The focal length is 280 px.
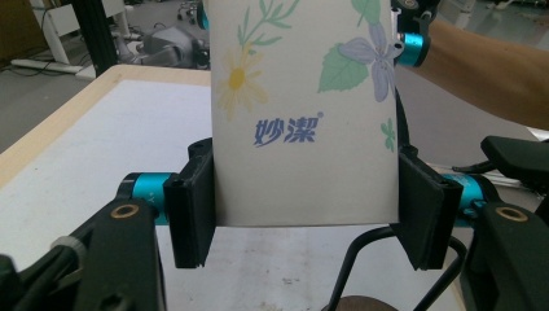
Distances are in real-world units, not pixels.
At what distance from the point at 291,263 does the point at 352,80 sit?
0.830 ft

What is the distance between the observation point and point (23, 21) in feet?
6.251

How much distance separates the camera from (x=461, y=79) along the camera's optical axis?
27.1 centimetres

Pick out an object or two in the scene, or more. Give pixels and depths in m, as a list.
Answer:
- flowered paper cup [304, 122]: 0.065 m
- forearm [492, 74]: 0.263 m

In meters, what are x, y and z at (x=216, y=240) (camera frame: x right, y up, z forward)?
(-0.060, -0.091, 0.297)

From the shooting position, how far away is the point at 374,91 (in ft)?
0.215

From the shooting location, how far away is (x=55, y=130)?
435 mm

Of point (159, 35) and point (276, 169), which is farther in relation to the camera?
point (159, 35)

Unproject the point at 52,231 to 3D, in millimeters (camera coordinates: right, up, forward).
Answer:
(-231, -81, 291)

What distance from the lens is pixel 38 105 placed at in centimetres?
152.5

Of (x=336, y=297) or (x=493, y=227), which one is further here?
(x=336, y=297)

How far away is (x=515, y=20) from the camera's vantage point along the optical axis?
12.464 feet

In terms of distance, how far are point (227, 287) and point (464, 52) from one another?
1.017ft

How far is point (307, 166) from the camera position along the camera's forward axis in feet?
0.224

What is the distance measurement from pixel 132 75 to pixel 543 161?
2.431 feet

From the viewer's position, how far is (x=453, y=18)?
102.38 inches

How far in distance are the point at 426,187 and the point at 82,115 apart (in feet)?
1.767

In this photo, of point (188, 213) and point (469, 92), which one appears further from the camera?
point (469, 92)
